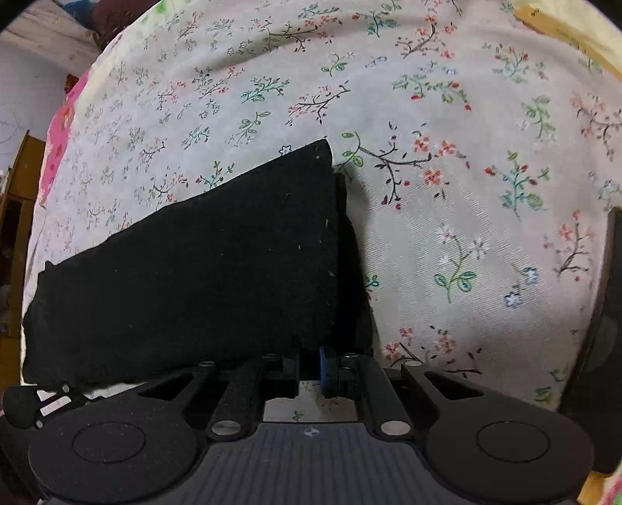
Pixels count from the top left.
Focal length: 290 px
What's the camera's distance to pixel (x=497, y=158) in inches?
approx. 5.0 inches
Can you measure pixel (x=144, y=64) to the black pants located at (x=187, y=288) in inches?
approx. 17.9 inches
Depth to the floral bed located at (x=467, y=249), please. Answer in inches.
approx. 5.1 inches
depth of the black pants located at (x=187, y=288)
Answer in inches.
approx. 6.6 inches
please estimate depth for pixel (x=528, y=145)
Answer in inches.
approx. 4.7 inches
